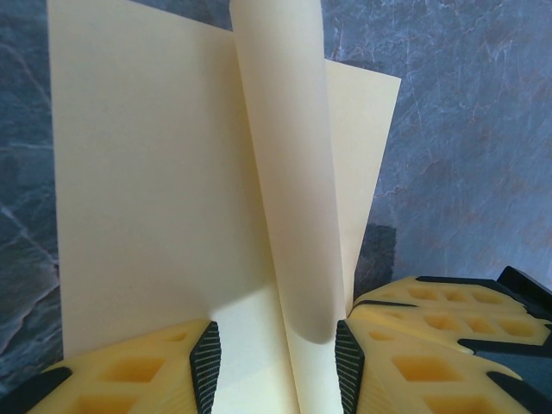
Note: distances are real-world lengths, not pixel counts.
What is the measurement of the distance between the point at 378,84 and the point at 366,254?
64mm

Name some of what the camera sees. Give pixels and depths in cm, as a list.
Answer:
- paper [156,172]: 7.1 cm

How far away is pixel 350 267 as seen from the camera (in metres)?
0.131

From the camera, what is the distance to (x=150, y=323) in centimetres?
8.0

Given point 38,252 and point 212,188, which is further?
point 212,188

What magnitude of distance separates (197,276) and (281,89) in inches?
2.01

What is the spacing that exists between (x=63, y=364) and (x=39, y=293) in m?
0.015

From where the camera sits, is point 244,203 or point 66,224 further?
point 244,203

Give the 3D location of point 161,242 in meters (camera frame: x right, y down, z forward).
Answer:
(-0.025, 0.008, 0.076)

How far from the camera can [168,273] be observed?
79 millimetres

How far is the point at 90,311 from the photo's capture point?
7.0 centimetres

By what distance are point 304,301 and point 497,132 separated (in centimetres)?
16.7

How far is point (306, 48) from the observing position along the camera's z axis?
0.278ft

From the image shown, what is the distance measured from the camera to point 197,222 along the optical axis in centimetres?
8.1

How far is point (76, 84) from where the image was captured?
0.058 metres

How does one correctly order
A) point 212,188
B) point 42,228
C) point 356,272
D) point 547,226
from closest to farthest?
point 42,228, point 212,188, point 356,272, point 547,226

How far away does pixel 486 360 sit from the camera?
0.066 meters

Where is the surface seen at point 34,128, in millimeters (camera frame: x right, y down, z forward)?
(-40, -13, 56)
